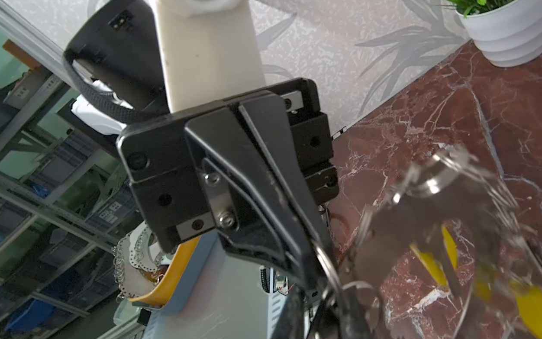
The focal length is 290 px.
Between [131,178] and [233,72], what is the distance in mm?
65

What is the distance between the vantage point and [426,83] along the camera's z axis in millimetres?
546

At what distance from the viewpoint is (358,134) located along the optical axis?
615 millimetres

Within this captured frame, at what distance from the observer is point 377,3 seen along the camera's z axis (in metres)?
0.573

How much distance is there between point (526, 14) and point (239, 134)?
0.472 m

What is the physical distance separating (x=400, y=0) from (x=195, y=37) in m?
0.605

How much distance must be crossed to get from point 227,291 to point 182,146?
0.540 m

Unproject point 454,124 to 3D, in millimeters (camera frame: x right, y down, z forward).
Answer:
(306, -69, 441)

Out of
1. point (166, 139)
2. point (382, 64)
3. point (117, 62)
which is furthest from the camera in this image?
point (382, 64)

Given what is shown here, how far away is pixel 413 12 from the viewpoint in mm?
577

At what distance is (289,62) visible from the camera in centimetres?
66.1

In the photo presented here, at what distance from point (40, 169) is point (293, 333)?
2.864m

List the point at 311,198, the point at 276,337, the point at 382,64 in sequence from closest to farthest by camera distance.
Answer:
1. the point at 276,337
2. the point at 311,198
3. the point at 382,64

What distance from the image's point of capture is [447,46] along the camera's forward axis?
2.011 feet

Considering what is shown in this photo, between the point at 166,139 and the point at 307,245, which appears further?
the point at 166,139

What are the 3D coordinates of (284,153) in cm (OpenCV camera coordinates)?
(0.6, -0.6, 11.3)

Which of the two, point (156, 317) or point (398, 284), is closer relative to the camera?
point (398, 284)

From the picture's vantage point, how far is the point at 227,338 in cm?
54.9

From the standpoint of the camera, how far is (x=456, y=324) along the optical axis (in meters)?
0.302

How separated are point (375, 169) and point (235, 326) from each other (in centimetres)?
35.3

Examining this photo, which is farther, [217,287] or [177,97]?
[217,287]

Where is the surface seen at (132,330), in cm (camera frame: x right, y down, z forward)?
(-31.2, 34.3, 78.5)

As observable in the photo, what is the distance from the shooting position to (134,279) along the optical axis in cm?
77.5
